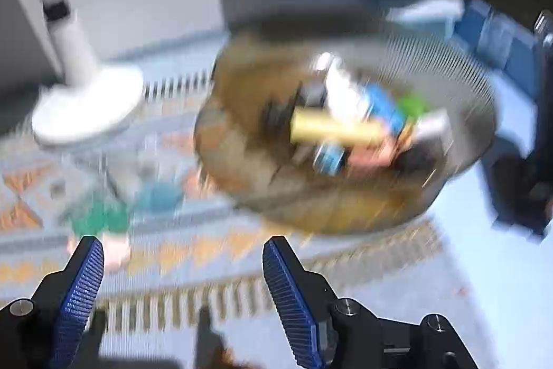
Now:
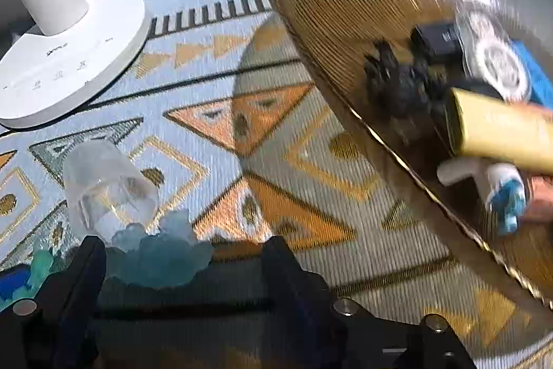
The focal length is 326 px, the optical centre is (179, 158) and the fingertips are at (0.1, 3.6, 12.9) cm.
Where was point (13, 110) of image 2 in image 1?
[58, 134]
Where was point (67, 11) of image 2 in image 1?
[90, 72]
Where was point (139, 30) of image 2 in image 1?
[140, 89]
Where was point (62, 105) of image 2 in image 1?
[91, 132]
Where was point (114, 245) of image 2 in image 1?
[134, 200]
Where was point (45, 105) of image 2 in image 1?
[80, 132]
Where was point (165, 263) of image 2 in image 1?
[163, 198]
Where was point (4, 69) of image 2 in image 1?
[46, 107]
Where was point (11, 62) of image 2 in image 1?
[52, 102]
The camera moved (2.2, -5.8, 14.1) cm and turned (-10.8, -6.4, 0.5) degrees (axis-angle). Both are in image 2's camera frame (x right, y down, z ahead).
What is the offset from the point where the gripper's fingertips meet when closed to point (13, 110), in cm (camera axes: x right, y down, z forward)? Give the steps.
Match in image 1: (58, 134)
Lens distortion: too large to triangulate
Depth ≈ 21.2 cm
Right of the camera ≈ -12.0 cm
Down from the camera ≈ -3.5 cm
From the fingertips = (right, down, depth) - fingertips = (-12.0, -3.5, 21.2) - (0.1, 3.6, 12.9) = (-12.1, -7.1, 8.3) cm
Would closing now pinch that exact spot? no
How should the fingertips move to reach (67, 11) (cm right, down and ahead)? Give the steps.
Match in image 1: (90, 72)
Lens distortion: too large to triangulate
Depth ≈ 24.5 cm
Right of the camera ≈ -9.6 cm
Down from the camera ≈ -12.5 cm
From the fingertips = (right, down, depth) - fingertips = (-9.6, -12.5, 24.5) - (0.1, 3.6, 12.9) = (-9.7, -16.1, 11.6) cm
Would closing now pinch that exact spot? no
